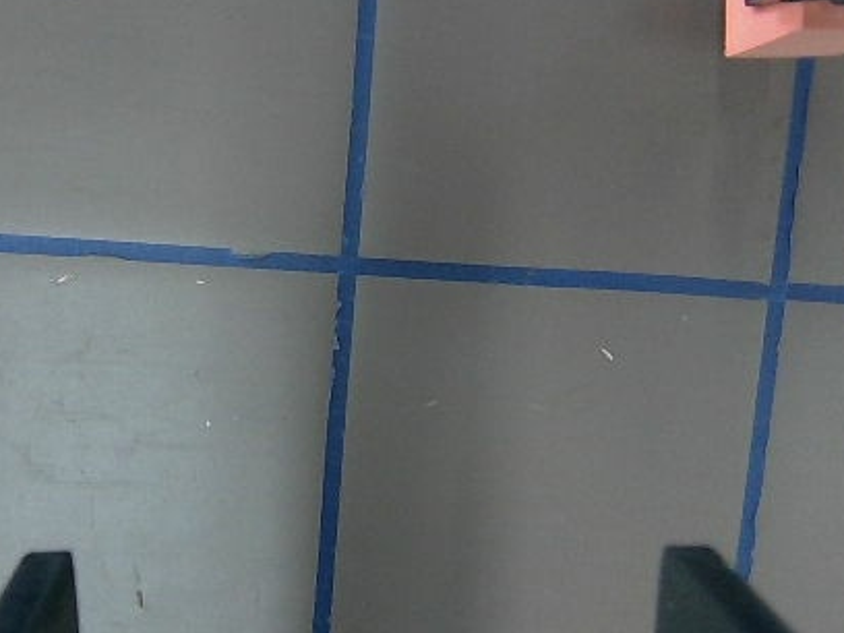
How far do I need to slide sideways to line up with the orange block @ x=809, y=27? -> 218 mm right
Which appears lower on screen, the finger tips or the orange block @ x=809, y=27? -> The finger tips
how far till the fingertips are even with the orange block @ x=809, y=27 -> About 320 mm
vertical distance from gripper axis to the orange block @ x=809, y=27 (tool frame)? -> 117 mm up
